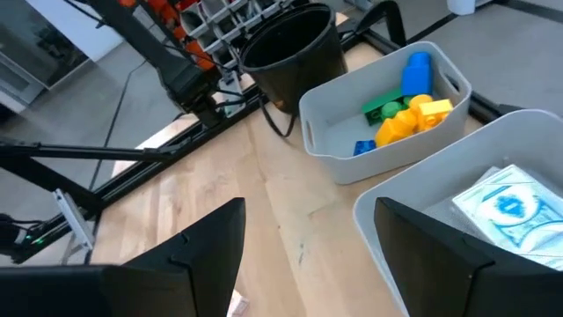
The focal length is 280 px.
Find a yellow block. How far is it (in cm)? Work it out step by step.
Pixel: (435, 110)
Opposite edges: (432, 102), (436, 125)
Size in pixels = √((436 − 432)² + (125 − 102)²) = 23 px
Real size ≈ 2.6 cm
Distance from the camera = focal length × real size ÷ size in pixels = 280 × 2.6 ÷ 23 = 31.7 cm
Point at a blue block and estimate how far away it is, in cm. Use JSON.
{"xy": [417, 71], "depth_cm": 37.2}
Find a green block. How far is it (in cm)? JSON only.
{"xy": [372, 106], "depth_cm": 41.5}
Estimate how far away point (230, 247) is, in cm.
8.3
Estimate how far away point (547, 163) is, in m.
0.268
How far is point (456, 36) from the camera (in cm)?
168.3
